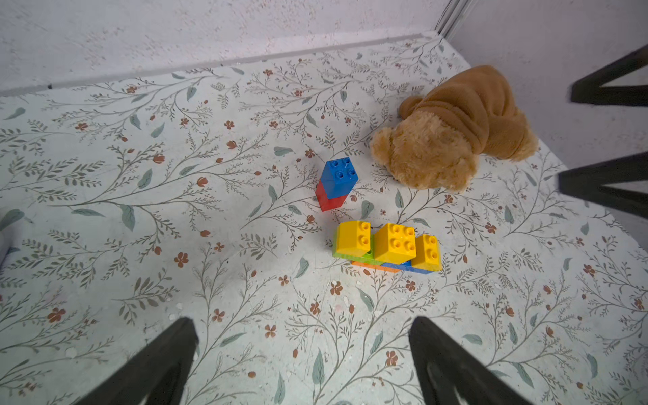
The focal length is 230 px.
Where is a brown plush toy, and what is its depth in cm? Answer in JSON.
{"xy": [460, 123], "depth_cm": 30.2}
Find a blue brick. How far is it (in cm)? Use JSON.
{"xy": [338, 174], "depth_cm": 27.2}
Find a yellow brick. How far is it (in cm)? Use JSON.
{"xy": [395, 239], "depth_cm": 24.4}
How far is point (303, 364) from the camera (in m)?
0.251
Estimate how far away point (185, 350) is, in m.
0.088
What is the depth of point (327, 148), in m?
0.380
